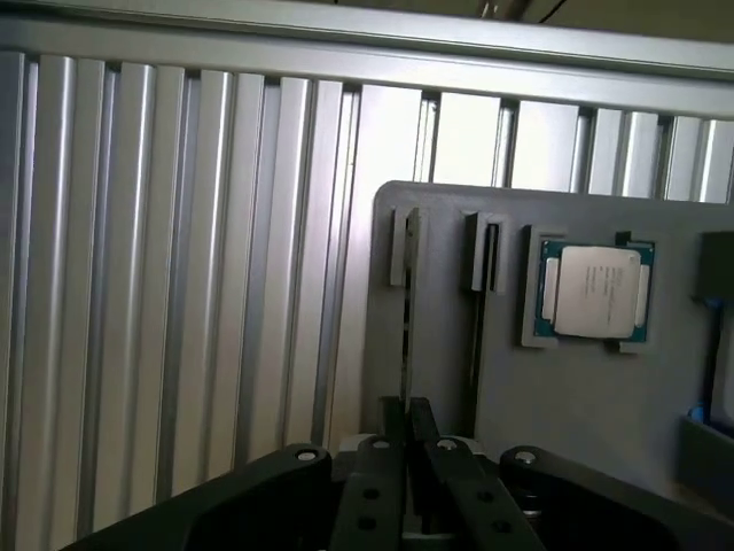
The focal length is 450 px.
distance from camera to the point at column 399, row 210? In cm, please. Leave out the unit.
21.6
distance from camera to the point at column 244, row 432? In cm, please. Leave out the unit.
23.2
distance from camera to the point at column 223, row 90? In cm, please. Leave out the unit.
22.4
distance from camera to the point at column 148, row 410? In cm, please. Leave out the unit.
23.0
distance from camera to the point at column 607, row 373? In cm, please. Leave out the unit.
22.3
